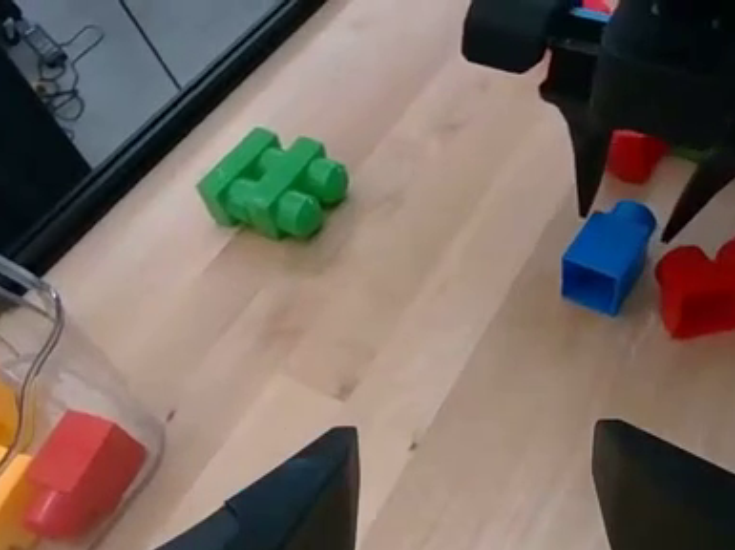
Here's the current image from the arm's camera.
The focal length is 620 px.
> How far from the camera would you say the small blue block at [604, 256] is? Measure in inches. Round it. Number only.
12
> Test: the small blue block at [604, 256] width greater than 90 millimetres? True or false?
false
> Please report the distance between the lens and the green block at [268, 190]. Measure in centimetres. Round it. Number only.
39
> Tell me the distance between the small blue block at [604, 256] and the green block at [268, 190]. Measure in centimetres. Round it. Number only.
21
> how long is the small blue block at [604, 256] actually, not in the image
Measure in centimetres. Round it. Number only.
6
